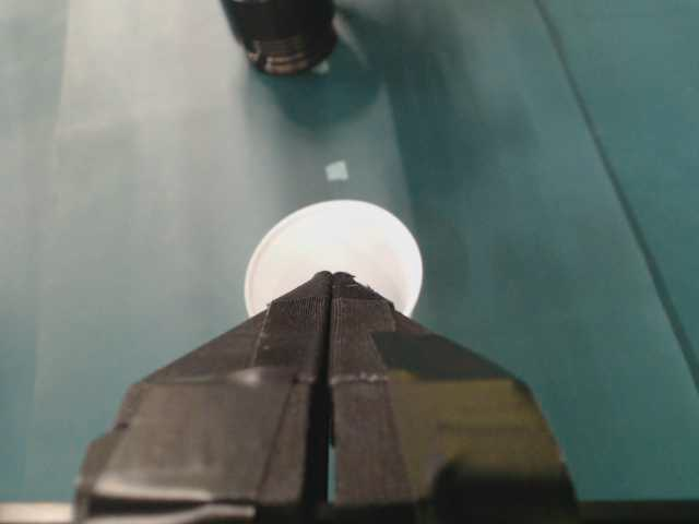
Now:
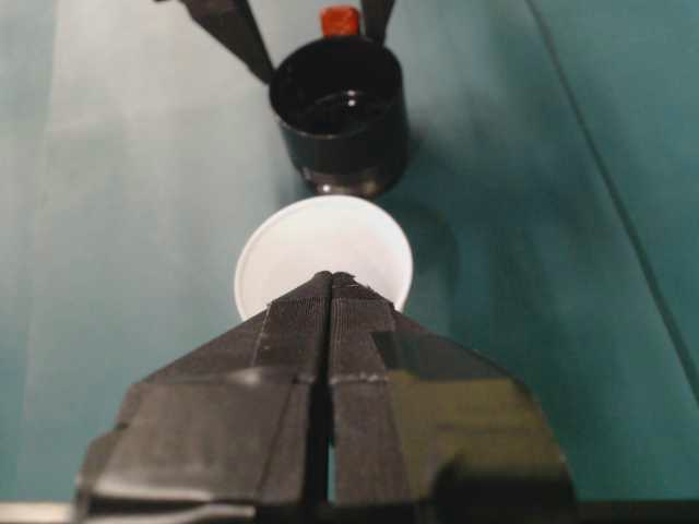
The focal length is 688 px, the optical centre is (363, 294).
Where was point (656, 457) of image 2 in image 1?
[664, 463]
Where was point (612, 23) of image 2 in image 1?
[622, 26]
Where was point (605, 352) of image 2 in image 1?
[613, 357]
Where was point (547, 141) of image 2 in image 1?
[556, 145]
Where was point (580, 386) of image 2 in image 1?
[588, 391]
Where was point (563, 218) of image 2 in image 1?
[571, 223]
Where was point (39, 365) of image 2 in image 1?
[50, 365]
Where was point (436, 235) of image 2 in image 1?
[445, 238]
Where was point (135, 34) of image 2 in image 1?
[145, 35]
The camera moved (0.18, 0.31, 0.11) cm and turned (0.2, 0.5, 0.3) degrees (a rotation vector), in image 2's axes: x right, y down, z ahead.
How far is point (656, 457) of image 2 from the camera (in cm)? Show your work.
Match in image 1: (664, 463)
Lens distortion: small
With the camera's turn undone = (664, 463) rotated by (-0.2, -0.5, -0.3) degrees = (658, 463)
Parallax in y = 463 - 457 = 6 px, too small to triangulate
Depth ≈ 30.7 cm
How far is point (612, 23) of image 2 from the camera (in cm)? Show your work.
Match in image 1: (622, 26)
Lens distortion: small
With the camera's turn undone = (622, 26) rotated by (-0.2, -0.5, -0.3) degrees = (613, 28)
Parallax in y = 28 - 23 = 5 px, too small to triangulate
Depth ≈ 44.0 cm
